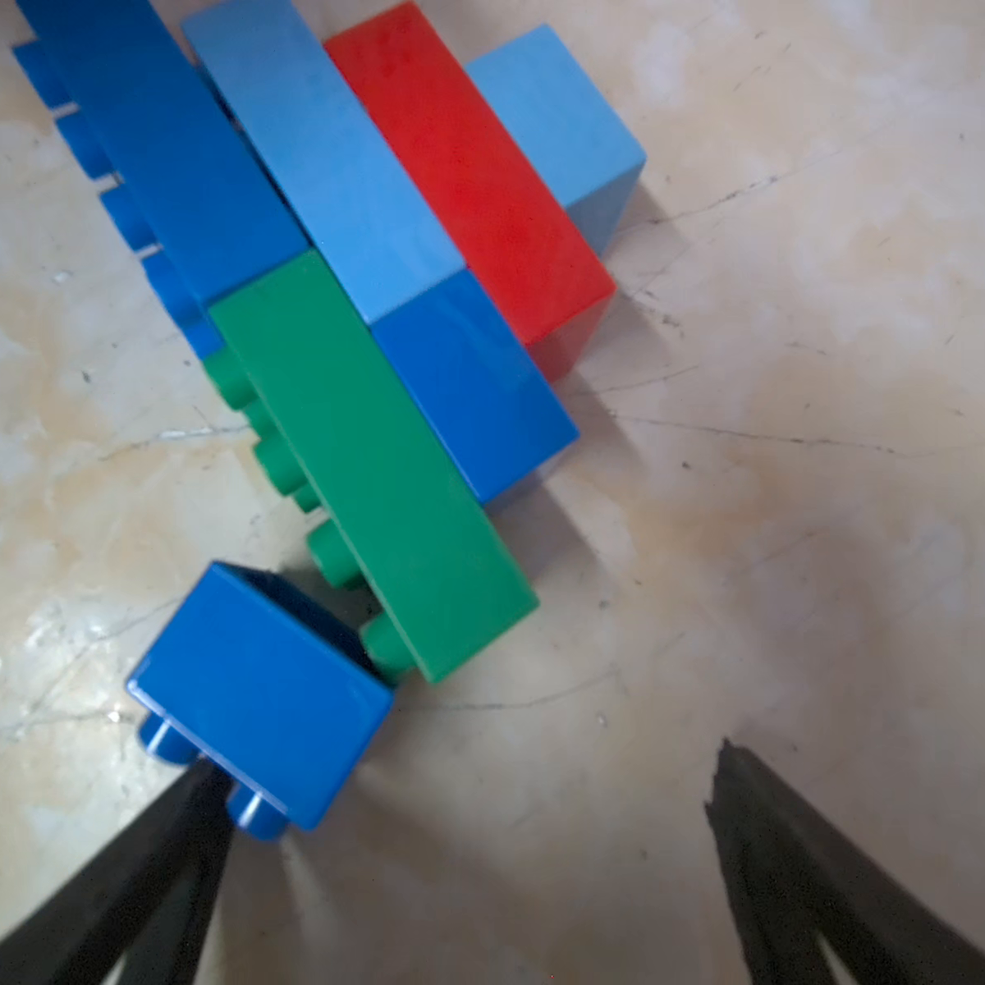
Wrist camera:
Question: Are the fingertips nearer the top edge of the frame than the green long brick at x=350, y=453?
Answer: No.

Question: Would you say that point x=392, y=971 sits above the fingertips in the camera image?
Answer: No.

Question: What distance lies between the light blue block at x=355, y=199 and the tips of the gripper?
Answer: It's 0.097 meters.

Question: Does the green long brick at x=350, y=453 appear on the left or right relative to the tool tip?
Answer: Left, I think.

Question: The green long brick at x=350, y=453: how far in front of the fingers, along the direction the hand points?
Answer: 0.015 meters along the approach axis.

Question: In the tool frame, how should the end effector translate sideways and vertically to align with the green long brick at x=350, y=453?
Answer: Go 0.019 meters left and 0.054 meters up.

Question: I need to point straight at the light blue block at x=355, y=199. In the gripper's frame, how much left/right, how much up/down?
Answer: The gripper should go 0.020 meters left and 0.086 meters up.

